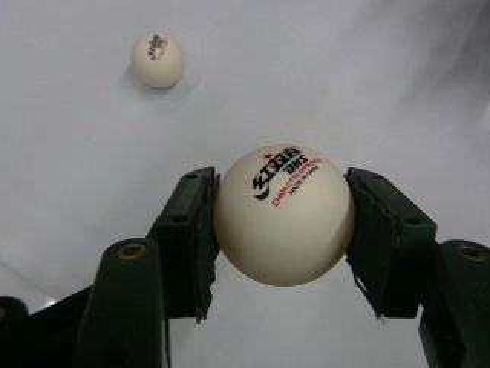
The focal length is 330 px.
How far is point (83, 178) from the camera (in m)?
0.247
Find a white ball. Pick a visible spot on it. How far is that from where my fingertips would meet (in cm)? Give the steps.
Where the fingertips would meet: at (277, 206), depth ≈ 11.4 cm
White ball: at (158, 54), depth ≈ 23.5 cm
Forward = object depth - fingertip depth = 23.5 - 11.4 = 12.1 cm
Right of the fingertips ≈ -7.4 cm
Down from the fingertips ≈ -9.9 cm
Distance = √(forward² + right² + down²) = √(12.1² + (-7.4)² + (-9.9)²) = 17.3 cm
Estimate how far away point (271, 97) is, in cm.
27.2
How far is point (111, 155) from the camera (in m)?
0.252
